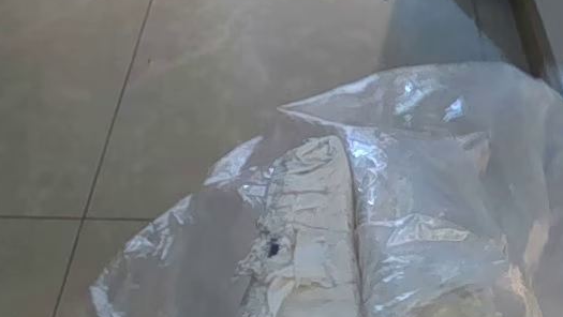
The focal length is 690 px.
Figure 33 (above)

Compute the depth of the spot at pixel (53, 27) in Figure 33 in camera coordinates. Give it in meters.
1.305 m
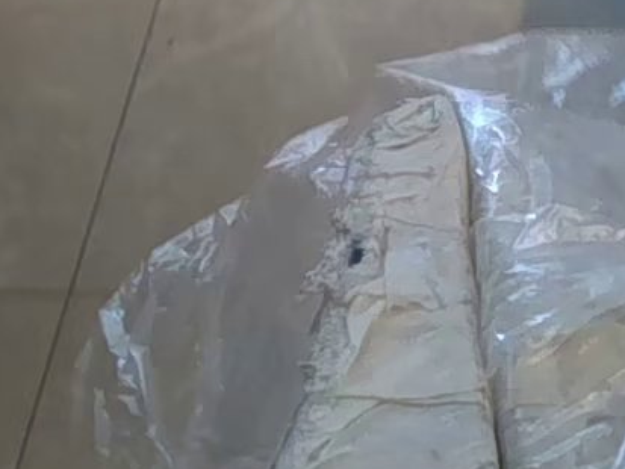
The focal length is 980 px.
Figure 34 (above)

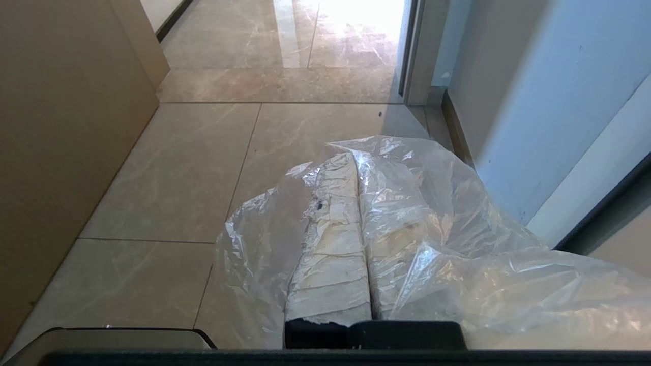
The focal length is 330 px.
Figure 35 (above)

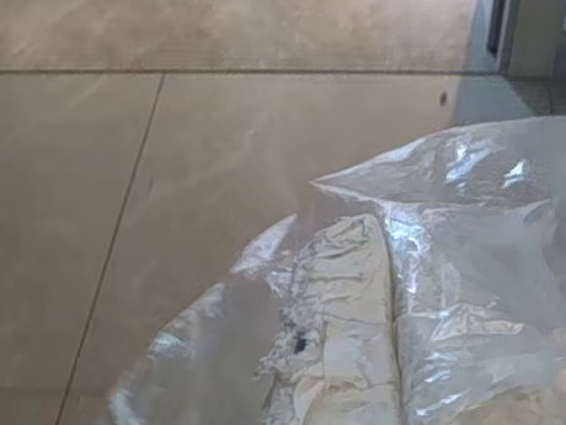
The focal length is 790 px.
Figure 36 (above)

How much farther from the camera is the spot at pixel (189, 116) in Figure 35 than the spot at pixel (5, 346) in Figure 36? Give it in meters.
0.274 m
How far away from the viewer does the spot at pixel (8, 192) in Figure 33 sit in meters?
1.026 m
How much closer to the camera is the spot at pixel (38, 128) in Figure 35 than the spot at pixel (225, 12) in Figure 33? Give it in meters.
0.535 m
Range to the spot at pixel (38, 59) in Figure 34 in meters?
1.152 m
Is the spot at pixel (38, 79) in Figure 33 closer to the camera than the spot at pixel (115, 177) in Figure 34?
no
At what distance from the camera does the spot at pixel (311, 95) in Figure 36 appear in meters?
1.270 m
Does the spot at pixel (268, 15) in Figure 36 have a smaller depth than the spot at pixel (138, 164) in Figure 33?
no
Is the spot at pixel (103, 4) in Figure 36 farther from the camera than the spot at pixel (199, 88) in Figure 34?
yes
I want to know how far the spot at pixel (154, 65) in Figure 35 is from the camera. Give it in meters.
1.303 m
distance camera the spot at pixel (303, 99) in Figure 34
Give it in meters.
1.075 m
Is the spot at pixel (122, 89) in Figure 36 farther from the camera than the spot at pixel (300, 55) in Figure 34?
yes
